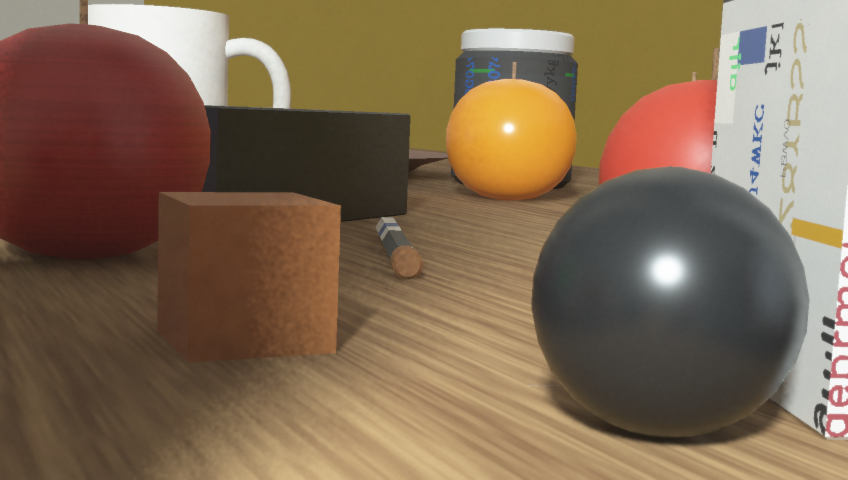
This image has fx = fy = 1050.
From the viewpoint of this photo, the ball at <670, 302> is 147 mm away.
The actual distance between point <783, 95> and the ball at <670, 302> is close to 63 mm.
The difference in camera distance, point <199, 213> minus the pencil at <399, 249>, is -117 mm.
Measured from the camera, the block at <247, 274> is 206 mm away.
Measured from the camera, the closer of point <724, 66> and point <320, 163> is point <724, 66>.
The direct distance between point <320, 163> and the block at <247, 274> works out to 247 mm.
